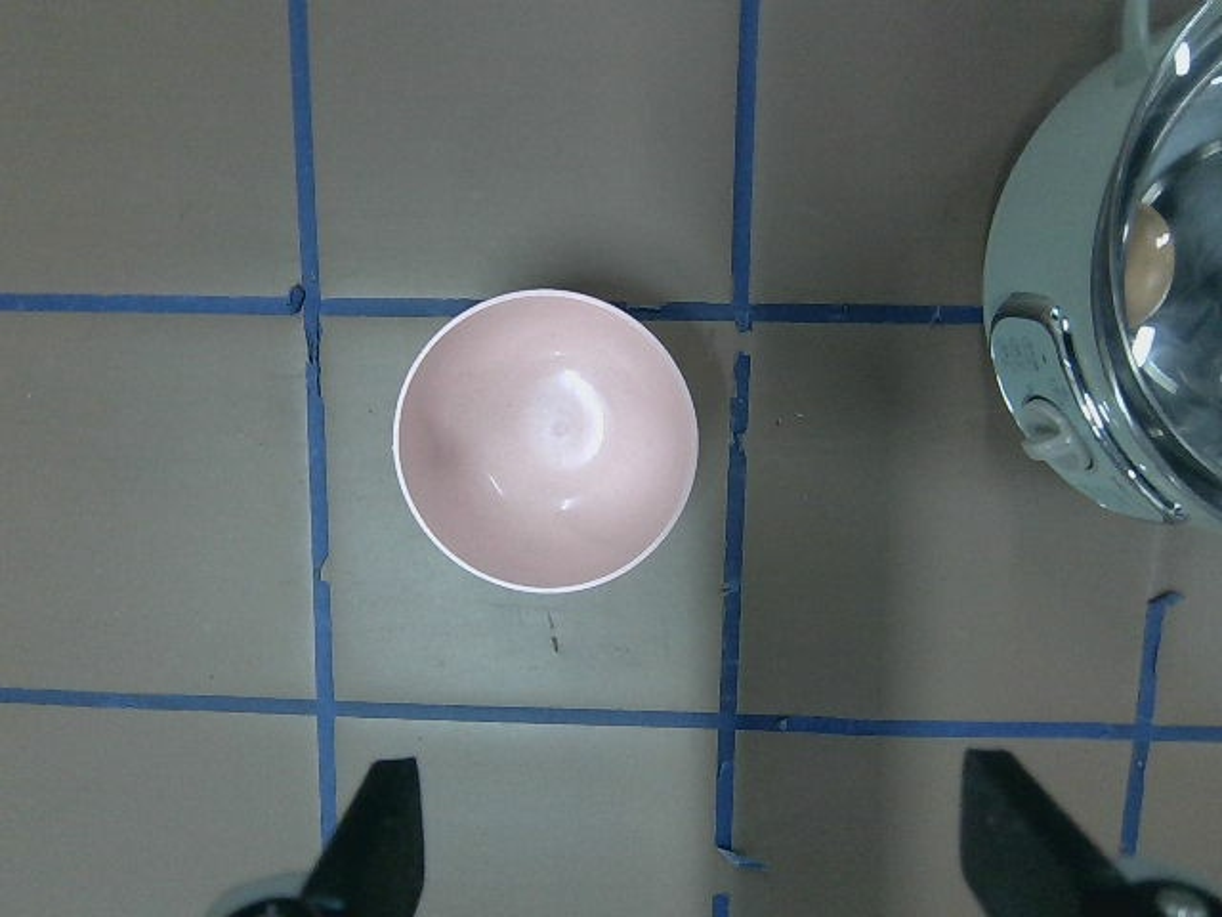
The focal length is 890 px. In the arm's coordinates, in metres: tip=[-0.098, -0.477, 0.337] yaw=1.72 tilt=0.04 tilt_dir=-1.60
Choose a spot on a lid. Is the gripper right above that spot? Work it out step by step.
Lid: pixel (1159, 220)
Going straight down, the gripper lands at: (666, 520)
Error right in the image ≈ 0.231 m
Error up in the image ≈ 0.135 m
Image right, in the arm's axes = (cos(yaw), sin(yaw)) = (cos(1.72), sin(1.72)) = (-0.149, 0.989)
Image up, in the arm's axes = (-sin(yaw), cos(yaw)) = (-0.989, -0.149)
Move = error right · image right + error up · image up = 0.231 · (-0.149, 0.989) + 0.135 · (-0.989, -0.149) = (-0.168, 0.208) m
Goal = tip + move = (-0.098, -0.477) + (-0.168, 0.208) = (-0.266, -0.269) m
Distance to move = √((-0.168)² + 0.208²) = 0.267 m
Lined up (within 0.02 m)? 0.267 ≥ 0.02, so no
